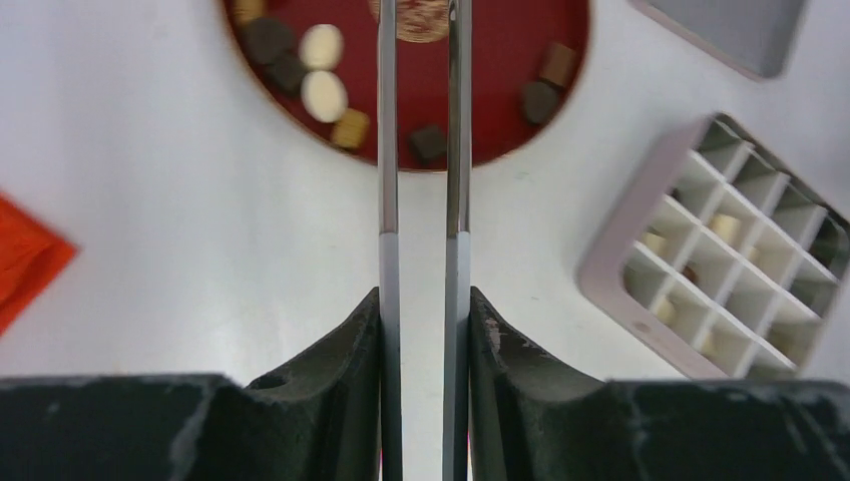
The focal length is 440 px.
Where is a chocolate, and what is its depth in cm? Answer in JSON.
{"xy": [538, 92], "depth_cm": 35.6}
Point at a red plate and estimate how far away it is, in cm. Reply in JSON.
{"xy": [517, 27], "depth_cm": 37.8}
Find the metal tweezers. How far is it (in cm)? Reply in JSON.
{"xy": [455, 378], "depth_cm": 11.7}
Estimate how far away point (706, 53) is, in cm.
42.3
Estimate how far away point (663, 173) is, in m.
0.355
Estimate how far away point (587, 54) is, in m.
0.367
